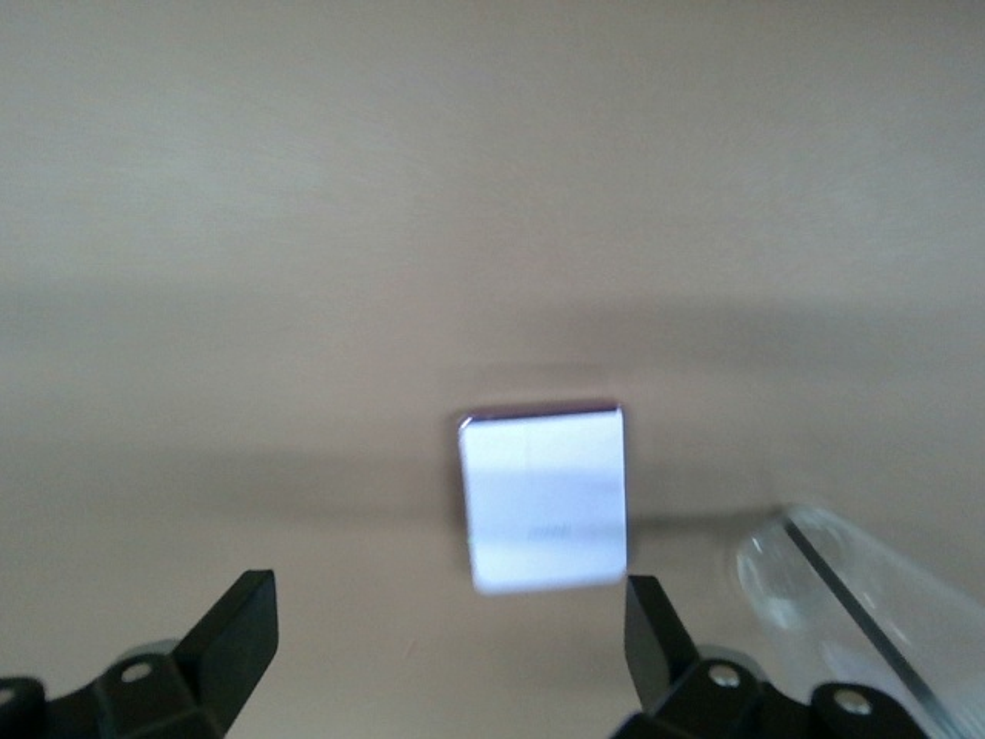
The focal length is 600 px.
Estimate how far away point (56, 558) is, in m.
0.298
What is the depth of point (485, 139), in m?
0.257
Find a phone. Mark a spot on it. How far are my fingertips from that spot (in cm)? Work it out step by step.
Where the fingertips would meet: at (457, 588), depth ≈ 16.4 cm
Phone: at (545, 465), depth ≈ 27.9 cm
Forward = object depth − fingertip depth = 27.9 − 16.4 = 11.5 cm
Right of the fingertips ≈ 3.4 cm
Down from the fingertips ≈ -1.6 cm
Straight-line distance = √(forward² + right² + down²) = √(11.5² + 3.4² + (-1.6)²) = 12.1 cm
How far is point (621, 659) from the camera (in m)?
0.311
